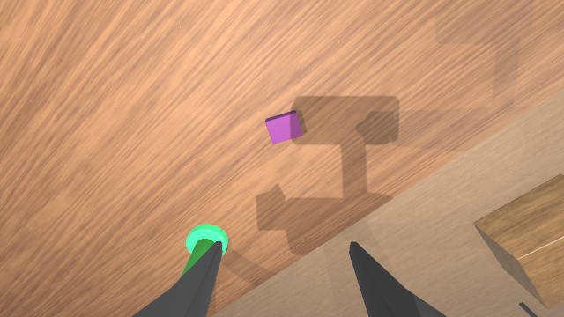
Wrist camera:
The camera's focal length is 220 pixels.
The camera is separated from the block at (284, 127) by 385 millimetres.
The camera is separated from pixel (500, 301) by 1911 millimetres.
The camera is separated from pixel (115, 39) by 350 millimetres.
